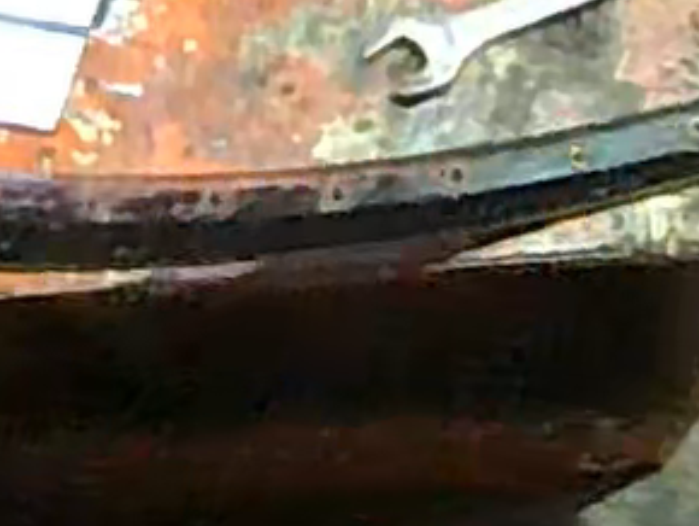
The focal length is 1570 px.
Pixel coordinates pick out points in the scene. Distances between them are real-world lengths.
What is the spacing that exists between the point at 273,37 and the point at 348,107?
42 mm

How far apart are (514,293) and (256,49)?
45.0 centimetres

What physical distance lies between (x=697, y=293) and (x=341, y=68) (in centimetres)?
46.5

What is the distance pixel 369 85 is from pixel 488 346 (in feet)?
1.471

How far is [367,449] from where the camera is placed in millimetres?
1018

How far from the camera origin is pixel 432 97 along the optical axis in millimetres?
588

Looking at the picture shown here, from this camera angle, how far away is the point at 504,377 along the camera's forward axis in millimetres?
1020

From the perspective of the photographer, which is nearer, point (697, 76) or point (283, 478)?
point (697, 76)

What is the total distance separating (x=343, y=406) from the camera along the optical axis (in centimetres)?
101.5

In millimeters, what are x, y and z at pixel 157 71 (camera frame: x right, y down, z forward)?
(-73, -73, 601)

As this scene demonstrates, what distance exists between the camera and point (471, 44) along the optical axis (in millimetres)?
593

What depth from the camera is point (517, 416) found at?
3.347ft

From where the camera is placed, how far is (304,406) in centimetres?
101.2

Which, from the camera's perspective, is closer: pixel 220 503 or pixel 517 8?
pixel 517 8

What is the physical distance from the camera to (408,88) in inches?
23.16

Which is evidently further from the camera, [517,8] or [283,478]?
[283,478]

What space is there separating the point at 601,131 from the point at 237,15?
0.496ft

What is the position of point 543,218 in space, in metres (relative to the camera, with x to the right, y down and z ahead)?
(0.070, -0.016, 0.561)

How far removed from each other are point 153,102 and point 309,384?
0.439 meters

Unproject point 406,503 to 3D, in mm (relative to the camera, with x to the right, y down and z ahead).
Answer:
(37, 153, 1020)

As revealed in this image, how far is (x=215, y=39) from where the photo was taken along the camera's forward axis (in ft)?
1.982
